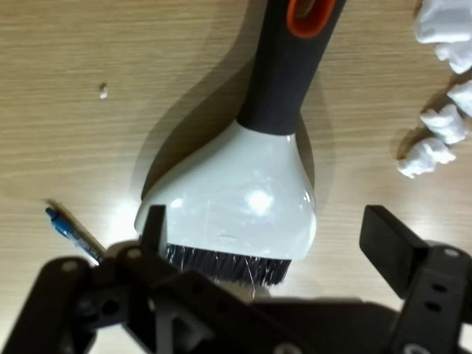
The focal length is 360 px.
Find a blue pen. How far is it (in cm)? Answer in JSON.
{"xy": [62, 224], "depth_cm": 32.0}
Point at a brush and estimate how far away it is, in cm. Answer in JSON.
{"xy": [234, 193], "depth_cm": 24.4}
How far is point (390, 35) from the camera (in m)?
0.201
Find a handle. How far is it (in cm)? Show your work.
Position in the image: (293, 41)
Opposite edges: (256, 53), (315, 69)
Span in pixels = √((315 − 256)² + (69 − 53)²) = 61 px
Actual span ≈ 3.2 cm
Depth = focal length × actual span ÷ span in pixels = 360 × 3.2 ÷ 61 = 18.9 cm
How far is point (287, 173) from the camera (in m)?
0.232
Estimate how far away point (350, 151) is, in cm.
25.5
